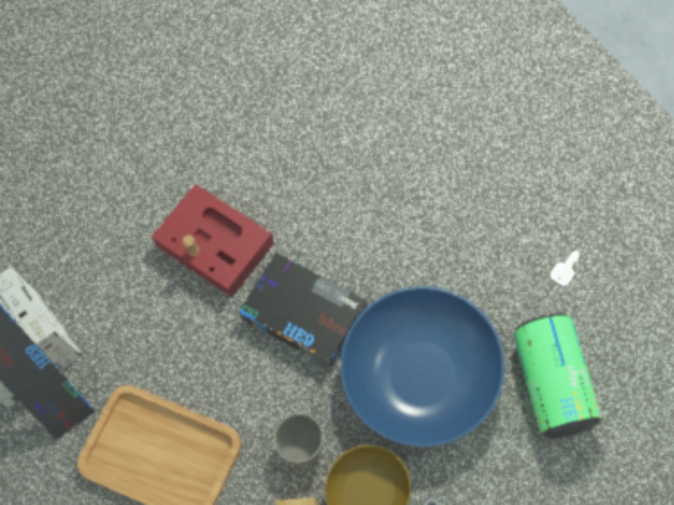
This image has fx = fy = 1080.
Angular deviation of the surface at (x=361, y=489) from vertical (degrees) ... 90
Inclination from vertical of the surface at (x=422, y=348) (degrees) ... 89
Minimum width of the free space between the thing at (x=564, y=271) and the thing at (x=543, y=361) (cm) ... 5.1
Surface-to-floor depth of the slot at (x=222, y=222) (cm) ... 1.2
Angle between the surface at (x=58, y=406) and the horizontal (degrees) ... 59
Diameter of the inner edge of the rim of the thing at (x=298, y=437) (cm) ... 4.9
